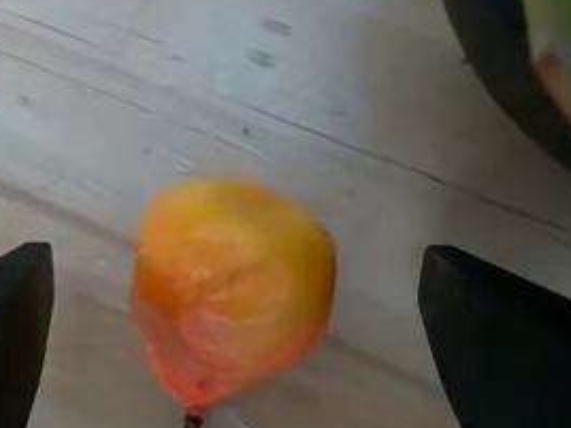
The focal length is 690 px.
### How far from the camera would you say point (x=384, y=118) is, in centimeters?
12.1 cm.

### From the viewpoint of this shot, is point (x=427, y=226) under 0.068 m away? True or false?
False.

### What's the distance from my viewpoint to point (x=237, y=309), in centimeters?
9.4 cm.

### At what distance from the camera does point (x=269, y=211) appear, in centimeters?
9.9 cm.

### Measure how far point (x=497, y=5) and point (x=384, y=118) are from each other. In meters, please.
0.052 m.

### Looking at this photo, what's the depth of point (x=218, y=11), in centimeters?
12.3 cm.

